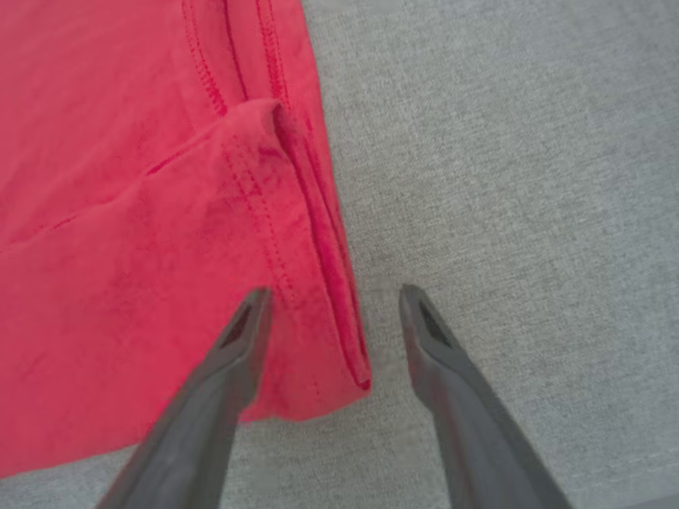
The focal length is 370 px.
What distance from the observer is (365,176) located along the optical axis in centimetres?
12.8

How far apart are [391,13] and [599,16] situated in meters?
0.072

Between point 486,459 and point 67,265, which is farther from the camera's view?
point 67,265

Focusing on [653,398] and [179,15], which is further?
[179,15]

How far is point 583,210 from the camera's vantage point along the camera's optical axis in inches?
4.52

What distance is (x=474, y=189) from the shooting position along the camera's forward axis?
0.121 m

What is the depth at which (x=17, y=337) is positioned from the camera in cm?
13.7

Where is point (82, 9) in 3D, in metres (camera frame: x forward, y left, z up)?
(0.166, 0.112, 0.107)

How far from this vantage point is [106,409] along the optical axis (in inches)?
5.13

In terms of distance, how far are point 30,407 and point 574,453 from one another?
0.193 m

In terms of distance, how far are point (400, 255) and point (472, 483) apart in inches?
2.93

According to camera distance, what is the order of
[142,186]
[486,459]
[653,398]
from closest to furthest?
[486,459]
[653,398]
[142,186]

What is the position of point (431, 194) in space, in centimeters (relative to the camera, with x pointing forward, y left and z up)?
(12.3, -3.0, 2.0)

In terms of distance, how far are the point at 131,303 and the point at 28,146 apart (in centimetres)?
8.8

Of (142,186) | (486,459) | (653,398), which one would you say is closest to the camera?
(486,459)

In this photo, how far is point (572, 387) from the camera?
10.8cm

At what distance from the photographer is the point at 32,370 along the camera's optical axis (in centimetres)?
13.5

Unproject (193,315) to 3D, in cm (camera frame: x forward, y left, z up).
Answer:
(12.8, 5.1, -2.1)

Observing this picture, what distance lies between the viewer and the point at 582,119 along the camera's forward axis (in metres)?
0.120

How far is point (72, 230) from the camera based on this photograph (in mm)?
135

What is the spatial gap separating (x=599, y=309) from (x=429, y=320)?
6.0cm

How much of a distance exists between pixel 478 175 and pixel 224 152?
82 mm
